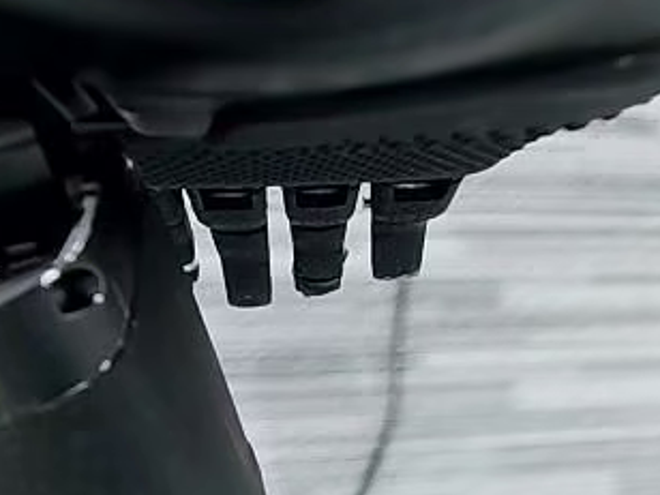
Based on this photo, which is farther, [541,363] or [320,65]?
[541,363]

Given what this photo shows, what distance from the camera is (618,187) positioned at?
2.502 feet

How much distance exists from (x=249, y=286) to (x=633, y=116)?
2.416 feet

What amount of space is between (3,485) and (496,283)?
66.7cm

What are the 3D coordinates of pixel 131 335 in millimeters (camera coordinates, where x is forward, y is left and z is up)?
(62, 20, -9)

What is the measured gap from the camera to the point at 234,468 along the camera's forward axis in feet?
0.252

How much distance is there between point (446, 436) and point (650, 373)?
24.2cm

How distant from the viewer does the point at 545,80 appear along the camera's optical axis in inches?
2.56

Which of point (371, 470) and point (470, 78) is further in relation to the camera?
point (371, 470)

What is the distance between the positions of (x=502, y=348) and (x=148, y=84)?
66.1 cm

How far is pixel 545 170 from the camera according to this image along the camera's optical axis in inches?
29.23

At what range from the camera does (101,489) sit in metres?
0.062

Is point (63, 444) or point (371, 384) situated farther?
point (371, 384)

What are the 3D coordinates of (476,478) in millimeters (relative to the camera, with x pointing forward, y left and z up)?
(638, -146, -231)

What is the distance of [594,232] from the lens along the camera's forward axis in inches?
29.20

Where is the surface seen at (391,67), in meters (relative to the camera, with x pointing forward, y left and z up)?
(0.058, -0.005, 0.015)

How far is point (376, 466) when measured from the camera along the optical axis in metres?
0.612

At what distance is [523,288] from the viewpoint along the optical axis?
0.703 m

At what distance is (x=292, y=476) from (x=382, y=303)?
0.193 meters

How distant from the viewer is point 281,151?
2.80 inches

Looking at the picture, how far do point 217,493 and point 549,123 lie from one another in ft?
0.178
